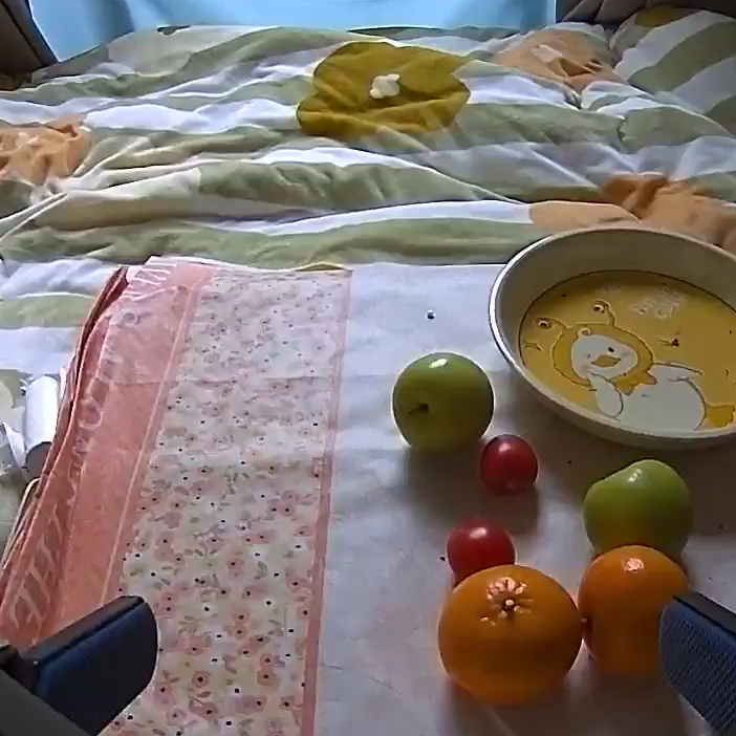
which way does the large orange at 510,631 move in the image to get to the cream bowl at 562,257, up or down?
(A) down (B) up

B

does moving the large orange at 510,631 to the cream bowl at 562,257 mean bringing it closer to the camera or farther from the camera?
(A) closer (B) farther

B

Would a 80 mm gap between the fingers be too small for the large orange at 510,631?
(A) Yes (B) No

B

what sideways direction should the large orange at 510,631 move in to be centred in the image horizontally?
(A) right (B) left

B

